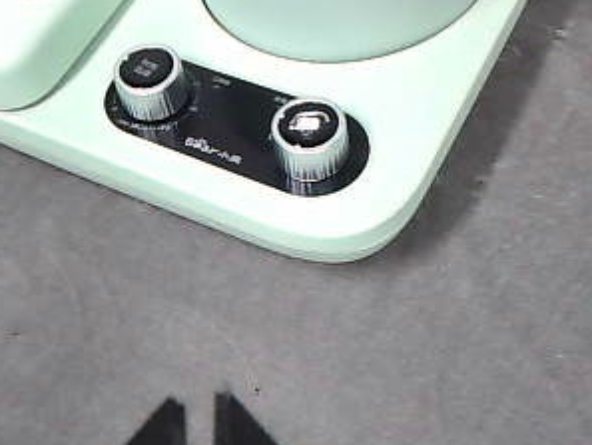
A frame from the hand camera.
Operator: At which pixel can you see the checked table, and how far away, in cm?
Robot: no checked table in this image
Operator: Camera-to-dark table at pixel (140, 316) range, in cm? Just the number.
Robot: 43.0
